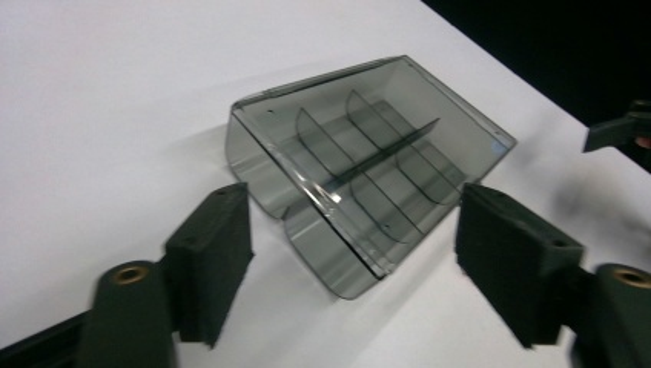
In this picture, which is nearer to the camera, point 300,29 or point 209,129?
point 209,129

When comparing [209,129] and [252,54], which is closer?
[209,129]

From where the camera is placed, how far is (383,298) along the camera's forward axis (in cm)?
20.3

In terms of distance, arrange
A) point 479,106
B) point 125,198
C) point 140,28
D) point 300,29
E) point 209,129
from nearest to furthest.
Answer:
point 125,198 < point 209,129 < point 140,28 < point 300,29 < point 479,106

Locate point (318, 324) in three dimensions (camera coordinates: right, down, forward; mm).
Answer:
(-4, 76, 180)

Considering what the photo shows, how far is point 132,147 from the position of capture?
8.02 inches

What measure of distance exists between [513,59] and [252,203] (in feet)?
2.091

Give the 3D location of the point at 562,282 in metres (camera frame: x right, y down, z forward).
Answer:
(0.048, 0.020, 0.068)

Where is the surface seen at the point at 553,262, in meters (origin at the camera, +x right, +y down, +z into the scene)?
(0.046, 0.016, 0.067)

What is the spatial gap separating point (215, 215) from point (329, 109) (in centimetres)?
20.9

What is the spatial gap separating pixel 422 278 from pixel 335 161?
0.341 ft

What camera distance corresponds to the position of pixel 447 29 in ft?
1.649

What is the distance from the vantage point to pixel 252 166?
0.194 meters

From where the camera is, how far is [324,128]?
0.274 metres

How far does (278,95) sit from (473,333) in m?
0.195

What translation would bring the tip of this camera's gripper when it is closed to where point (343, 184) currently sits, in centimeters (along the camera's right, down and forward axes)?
(0.3, -0.7, 12.1)

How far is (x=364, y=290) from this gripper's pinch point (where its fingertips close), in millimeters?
94

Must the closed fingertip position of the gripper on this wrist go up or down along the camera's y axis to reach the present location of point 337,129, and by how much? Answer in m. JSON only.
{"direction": "up", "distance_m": 0.053}

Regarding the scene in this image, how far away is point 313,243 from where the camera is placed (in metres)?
0.207

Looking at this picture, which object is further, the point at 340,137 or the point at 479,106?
the point at 479,106

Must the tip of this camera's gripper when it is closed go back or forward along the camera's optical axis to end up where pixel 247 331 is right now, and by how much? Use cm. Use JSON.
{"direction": "forward", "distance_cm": 5.3}

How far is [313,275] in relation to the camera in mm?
197

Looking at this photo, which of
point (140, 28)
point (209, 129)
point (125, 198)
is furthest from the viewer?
point (140, 28)

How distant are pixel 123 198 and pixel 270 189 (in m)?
0.081

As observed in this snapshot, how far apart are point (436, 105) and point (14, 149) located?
29.4 centimetres

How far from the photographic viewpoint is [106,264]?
162 millimetres

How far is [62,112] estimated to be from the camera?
201 millimetres
